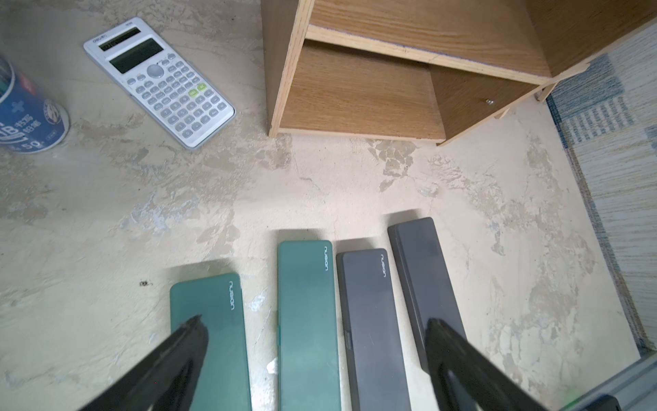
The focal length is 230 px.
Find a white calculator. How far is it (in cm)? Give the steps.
Location: (160, 80)
Endpoints: (138, 102), (180, 57)
Apparent size = sqrt((180 - 138)^2 + (102 - 57)^2) = 62 px
True size: about 7.9 cm
Distance from the camera = focal length * true size / apparent size = 230 * 7.9 / 62 = 29.3 cm
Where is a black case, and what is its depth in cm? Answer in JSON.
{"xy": [375, 358], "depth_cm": 27.5}
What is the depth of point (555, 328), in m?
0.409
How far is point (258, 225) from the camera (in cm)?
29.4
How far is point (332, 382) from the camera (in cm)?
25.6
